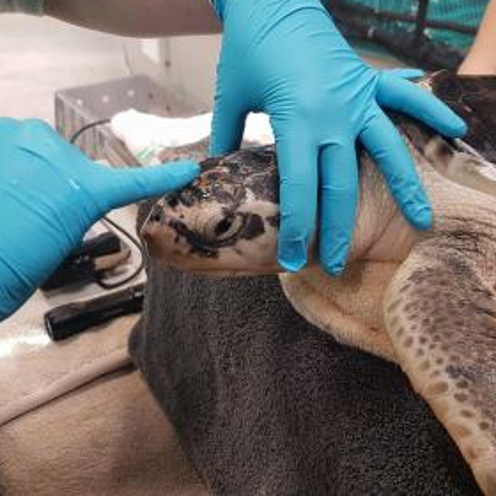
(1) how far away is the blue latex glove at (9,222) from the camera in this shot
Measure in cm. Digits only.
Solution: 55.0
